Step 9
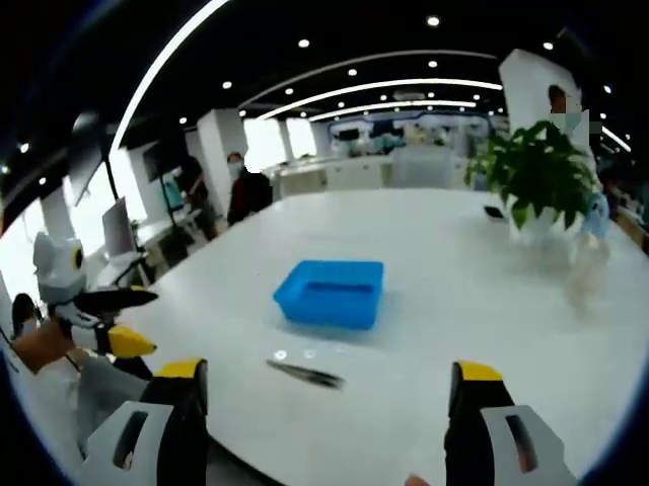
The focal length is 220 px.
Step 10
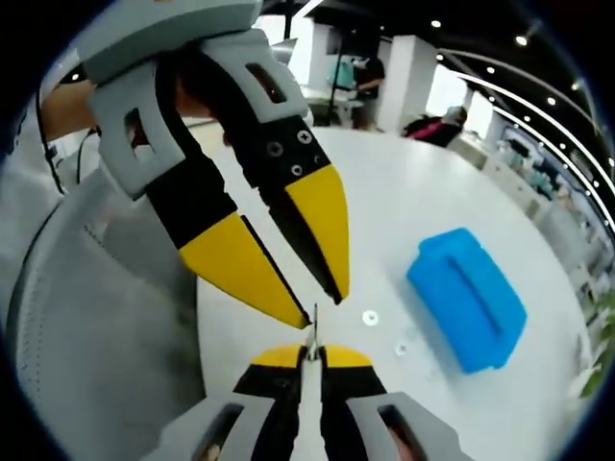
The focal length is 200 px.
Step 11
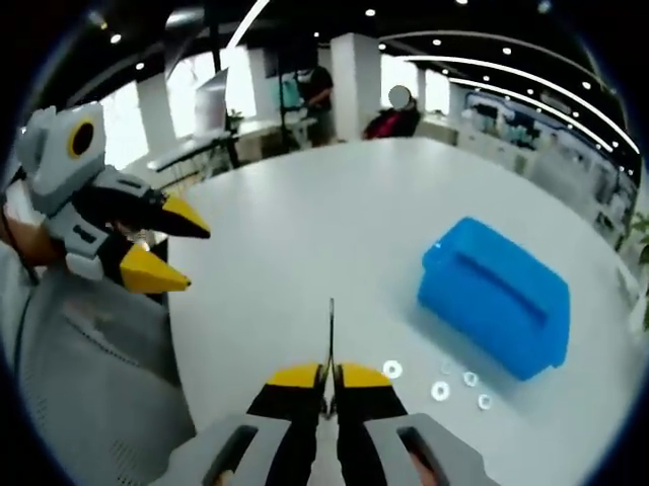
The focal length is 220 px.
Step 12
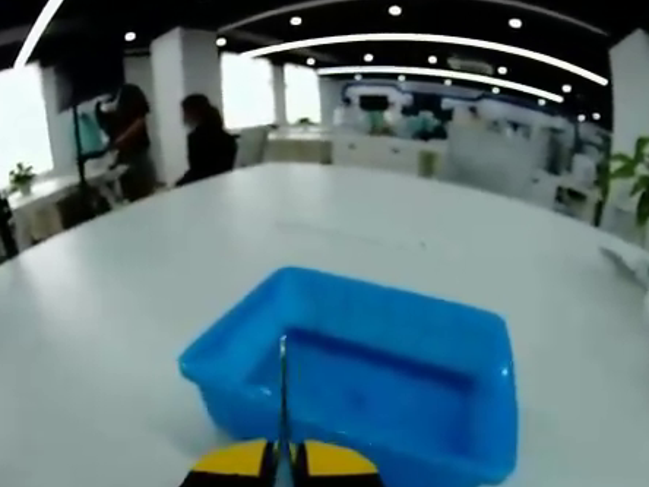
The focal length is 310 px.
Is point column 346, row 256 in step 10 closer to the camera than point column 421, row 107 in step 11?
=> Yes
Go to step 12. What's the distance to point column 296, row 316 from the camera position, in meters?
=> 0.24
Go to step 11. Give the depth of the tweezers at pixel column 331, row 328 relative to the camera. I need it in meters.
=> 0.18
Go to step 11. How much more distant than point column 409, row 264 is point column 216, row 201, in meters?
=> 0.17
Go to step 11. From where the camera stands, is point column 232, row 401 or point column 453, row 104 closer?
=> point column 232, row 401
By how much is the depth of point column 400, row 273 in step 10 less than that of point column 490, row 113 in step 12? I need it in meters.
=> 4.21
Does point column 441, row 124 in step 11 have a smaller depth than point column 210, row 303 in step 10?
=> No
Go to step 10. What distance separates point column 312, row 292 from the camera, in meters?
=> 0.21
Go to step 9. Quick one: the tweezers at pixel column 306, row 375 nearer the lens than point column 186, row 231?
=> Yes
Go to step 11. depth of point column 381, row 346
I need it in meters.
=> 0.17
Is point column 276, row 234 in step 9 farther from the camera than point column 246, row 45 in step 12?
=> No
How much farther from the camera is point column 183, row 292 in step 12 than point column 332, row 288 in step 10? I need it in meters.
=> 0.23
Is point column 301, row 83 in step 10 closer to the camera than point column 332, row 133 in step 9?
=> Yes
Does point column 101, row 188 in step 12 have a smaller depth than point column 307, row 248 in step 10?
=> No
